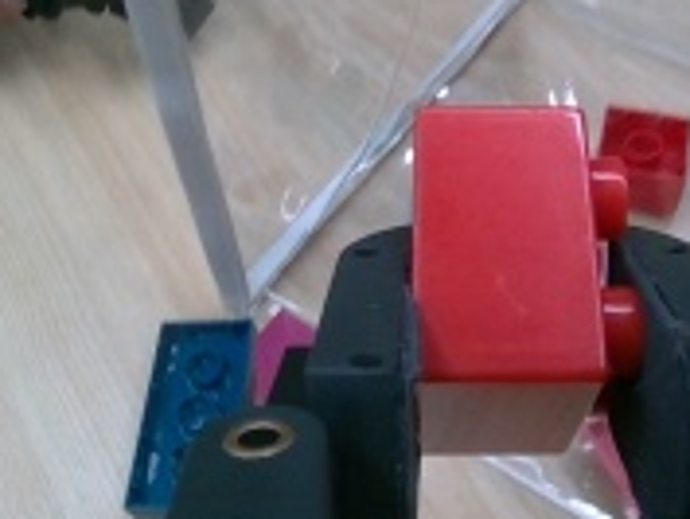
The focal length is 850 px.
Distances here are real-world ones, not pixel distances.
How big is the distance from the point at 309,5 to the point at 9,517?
0.246 m

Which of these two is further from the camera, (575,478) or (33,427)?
(33,427)

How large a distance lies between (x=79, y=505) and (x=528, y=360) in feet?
0.734

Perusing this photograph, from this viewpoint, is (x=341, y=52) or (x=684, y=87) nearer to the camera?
(x=684, y=87)

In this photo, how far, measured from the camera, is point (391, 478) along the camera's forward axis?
0.250 feet

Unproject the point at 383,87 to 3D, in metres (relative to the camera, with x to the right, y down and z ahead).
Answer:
(0.017, -0.073, 0.359)

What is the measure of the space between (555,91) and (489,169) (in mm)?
255

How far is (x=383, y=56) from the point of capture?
36.9 cm

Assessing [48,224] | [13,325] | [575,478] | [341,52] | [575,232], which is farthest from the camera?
[341,52]

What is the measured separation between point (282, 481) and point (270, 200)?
0.892 feet

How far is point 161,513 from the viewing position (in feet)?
0.846

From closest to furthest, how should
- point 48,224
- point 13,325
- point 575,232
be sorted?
point 575,232
point 13,325
point 48,224

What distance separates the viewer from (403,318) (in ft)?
0.281

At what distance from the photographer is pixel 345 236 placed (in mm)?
318

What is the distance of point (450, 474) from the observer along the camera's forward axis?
26.1 centimetres

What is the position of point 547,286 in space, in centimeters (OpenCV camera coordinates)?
(2.3, 0.3, 9.2)

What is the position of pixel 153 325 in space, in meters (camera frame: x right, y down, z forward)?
(-0.066, 0.023, 0.310)

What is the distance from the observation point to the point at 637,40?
35.1 centimetres

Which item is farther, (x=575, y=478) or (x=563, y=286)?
(x=575, y=478)

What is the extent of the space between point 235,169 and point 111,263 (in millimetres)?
60

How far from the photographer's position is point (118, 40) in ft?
1.312

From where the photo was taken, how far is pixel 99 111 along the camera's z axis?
37.5cm
